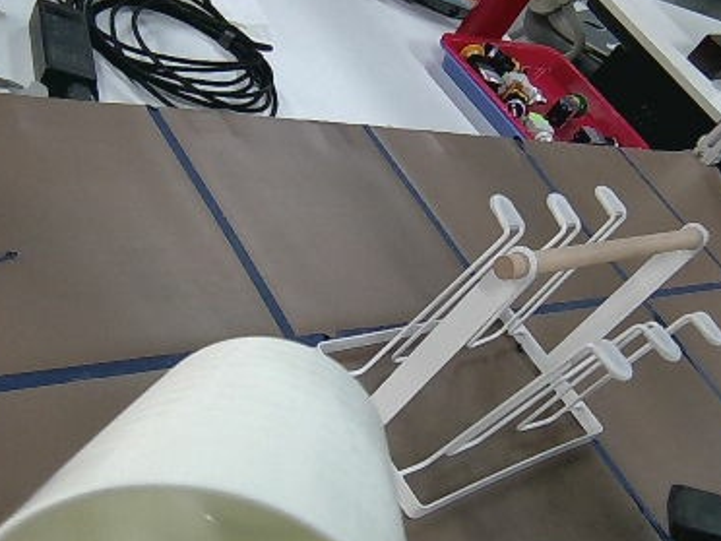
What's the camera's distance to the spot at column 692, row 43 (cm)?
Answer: 221.2 cm
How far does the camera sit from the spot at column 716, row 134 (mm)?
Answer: 1329 mm
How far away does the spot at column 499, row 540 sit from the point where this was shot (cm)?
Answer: 58.4 cm
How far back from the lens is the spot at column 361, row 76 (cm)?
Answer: 112.8 cm
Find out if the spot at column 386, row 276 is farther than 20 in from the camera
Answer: Yep
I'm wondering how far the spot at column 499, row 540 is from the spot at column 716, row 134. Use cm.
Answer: 93.7 cm
